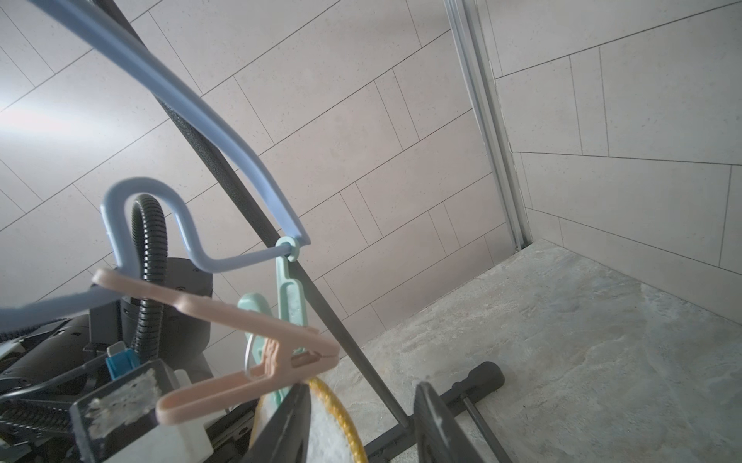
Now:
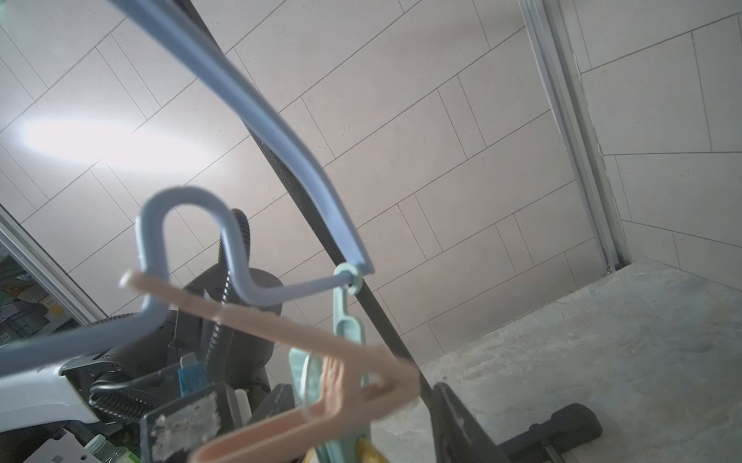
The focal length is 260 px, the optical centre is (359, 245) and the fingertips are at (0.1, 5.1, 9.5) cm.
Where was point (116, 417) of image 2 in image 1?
[28, 432]
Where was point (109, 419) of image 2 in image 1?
[18, 439]
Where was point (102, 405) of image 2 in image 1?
[11, 419]
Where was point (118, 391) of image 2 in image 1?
[29, 401]
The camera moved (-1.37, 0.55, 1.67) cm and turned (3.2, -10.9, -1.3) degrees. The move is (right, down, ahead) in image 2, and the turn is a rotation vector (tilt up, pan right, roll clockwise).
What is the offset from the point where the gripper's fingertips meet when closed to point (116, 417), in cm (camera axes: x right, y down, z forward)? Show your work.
In image 1: (28, 432)
Lens distortion: small
Without the rotation = (28, 432) rotated by (-3.2, 10.9, 1.3) degrees = (121, 411)
Parallax in y = 411 - 417 = -6 px, too small to triangulate
Depth by eye ≈ 21.0 cm
Right of the camera ≈ -19.8 cm
Down from the camera ≈ 13.0 cm
From the fingertips = (right, down, depth) - fingertips = (-19.8, 13.0, 21.0) - (0.1, 5.1, 9.5) = (-19.9, 7.9, 11.5) cm
Between the fingers? no
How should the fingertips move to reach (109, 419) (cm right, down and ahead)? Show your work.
In image 1: (18, 439)
Lens distortion: small
Without the rotation = (18, 439) rotated by (-3.2, 10.9, 1.3) degrees = (114, 415)
Parallax in x = 114 - 109 = 5 px, too small to triangulate
Depth by eye ≈ 21.2 cm
Right of the camera ≈ -20.5 cm
Down from the camera ≈ 13.3 cm
From the fingertips = (right, down, depth) - fingertips = (-20.5, 13.3, 21.2) - (0.1, 5.1, 9.5) = (-20.6, 8.2, 11.7) cm
Between the fingers? no
